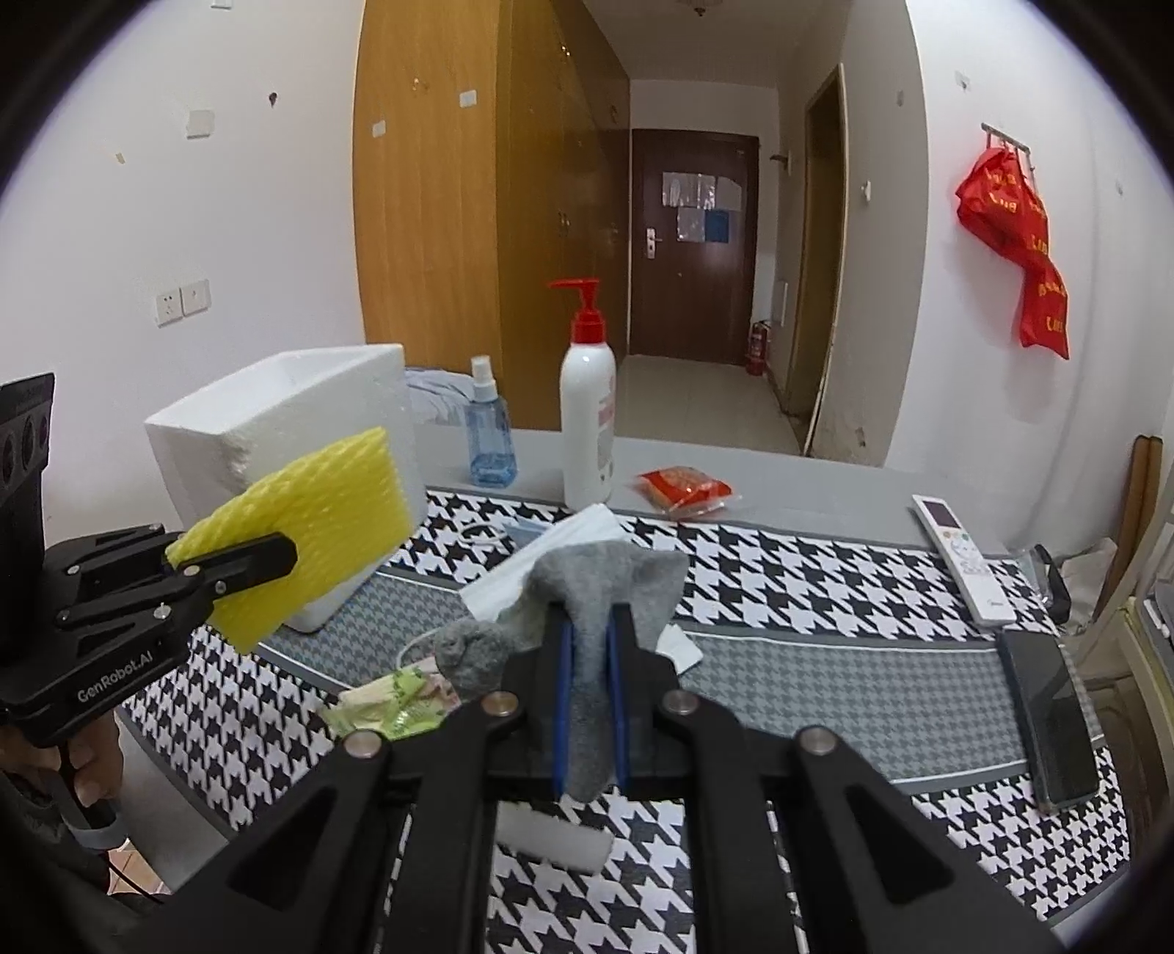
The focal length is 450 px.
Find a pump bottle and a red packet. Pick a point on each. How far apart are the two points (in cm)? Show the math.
Pump bottle: at (588, 419), depth: about 35.6 cm
Red packet: at (683, 489), depth: about 39.3 cm
Gap in the image plane: about 10.1 cm
Depth gap = 39.3 - 35.6 = 3.7 cm
Distance = sqrt(gap in the image plane^2 + depth gap^2) = sqrt(10.1^2 + 3.7^2) = 10.8 cm
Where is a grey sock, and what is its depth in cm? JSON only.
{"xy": [588, 610], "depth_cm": 10.7}
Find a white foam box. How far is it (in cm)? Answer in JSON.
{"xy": [294, 419], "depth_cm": 23.0}
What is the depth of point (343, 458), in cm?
16.3
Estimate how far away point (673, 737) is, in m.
0.07
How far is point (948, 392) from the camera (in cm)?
98.7
